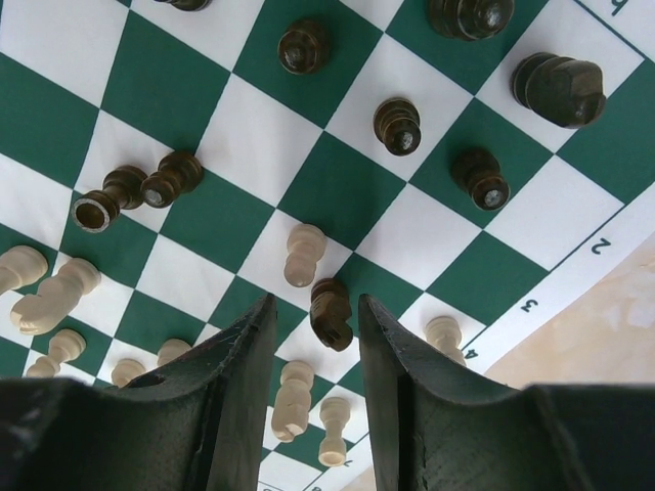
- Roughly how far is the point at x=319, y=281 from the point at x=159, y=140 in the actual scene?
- approximately 86 mm
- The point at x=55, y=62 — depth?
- approximately 139 mm
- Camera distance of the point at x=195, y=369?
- approximately 80 mm
